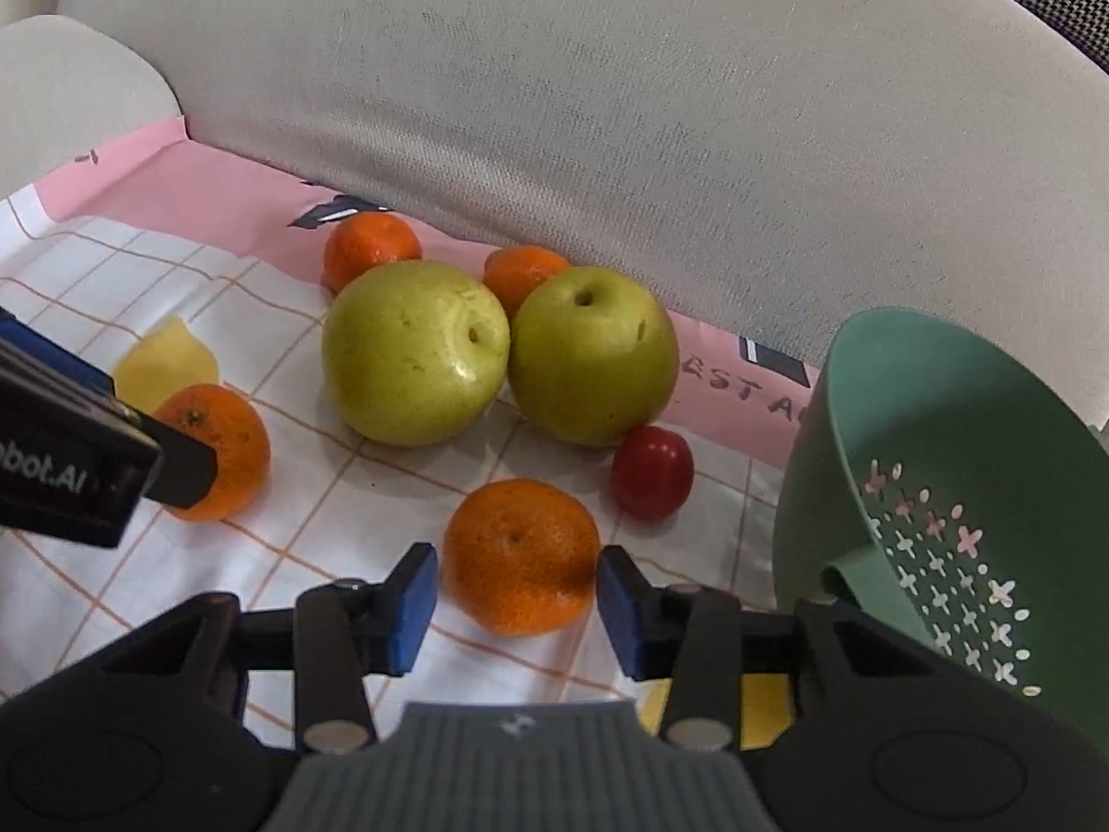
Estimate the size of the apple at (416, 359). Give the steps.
Real size ~ 6.0 cm
Edge pixels: (416, 260), (416, 446)
Size in pixels = 446 - 260 = 186 px
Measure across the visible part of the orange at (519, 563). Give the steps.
Real size ~ 4.1 cm
Edge pixels: (510, 636), (530, 480)
Size in pixels = sqrt((530 - 510)**2 + (636 - 480)**2) = 157 px
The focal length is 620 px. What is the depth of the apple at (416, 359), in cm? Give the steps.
Distance = focal length * real size / size in pixels = 620 * 6.0 / 186 = 20.0 cm
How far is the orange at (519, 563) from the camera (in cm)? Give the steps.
Distance = focal length * real size / size in pixels = 620 * 4.1 / 157 = 16.2 cm
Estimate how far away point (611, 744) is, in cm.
5.3
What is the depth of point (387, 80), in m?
0.339
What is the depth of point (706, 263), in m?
0.339
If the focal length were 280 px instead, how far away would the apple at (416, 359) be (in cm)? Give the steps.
Distance = focal length * real size / size in pixels = 280 * 6.0 / 186 = 9.0 cm
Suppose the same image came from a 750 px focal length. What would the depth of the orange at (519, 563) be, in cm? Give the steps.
Distance = focal length * real size / size in pixels = 750 * 4.1 / 157 = 19.6 cm
